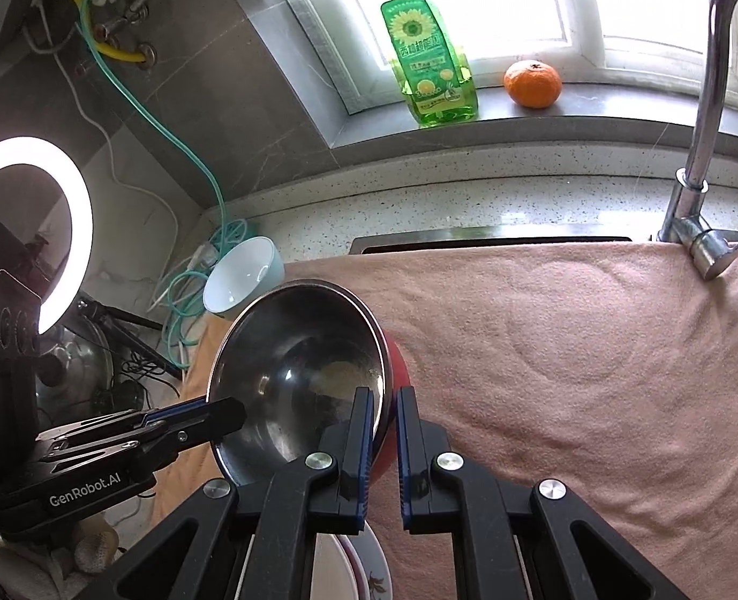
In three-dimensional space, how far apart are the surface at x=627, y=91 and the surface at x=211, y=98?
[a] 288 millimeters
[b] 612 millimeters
[b] 612 millimeters

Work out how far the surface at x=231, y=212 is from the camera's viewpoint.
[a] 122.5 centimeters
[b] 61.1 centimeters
[b] 61.1 centimeters

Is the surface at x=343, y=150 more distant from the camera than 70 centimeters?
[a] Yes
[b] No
[b] No

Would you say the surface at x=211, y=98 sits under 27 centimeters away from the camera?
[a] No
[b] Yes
[a] No

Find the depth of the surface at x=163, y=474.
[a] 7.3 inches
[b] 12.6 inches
[b] 12.6 inches

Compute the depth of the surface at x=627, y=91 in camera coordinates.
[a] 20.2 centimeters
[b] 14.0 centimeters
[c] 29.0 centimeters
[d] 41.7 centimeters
[c] 29.0 centimeters

